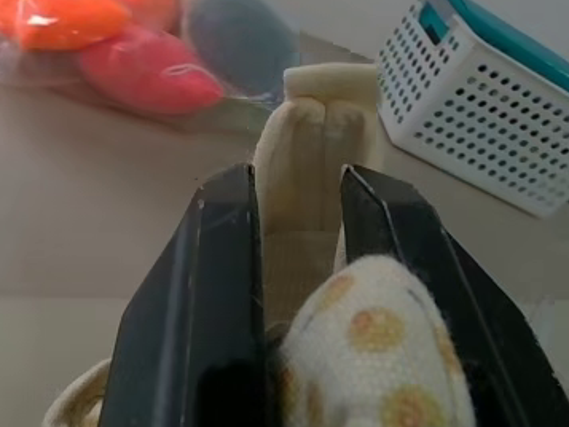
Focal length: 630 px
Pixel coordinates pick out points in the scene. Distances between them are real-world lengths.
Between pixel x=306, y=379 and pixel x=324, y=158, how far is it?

Around 2.2 in.

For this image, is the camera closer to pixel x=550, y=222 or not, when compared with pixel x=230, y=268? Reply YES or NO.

NO

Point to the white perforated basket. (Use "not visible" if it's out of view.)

x=504, y=115

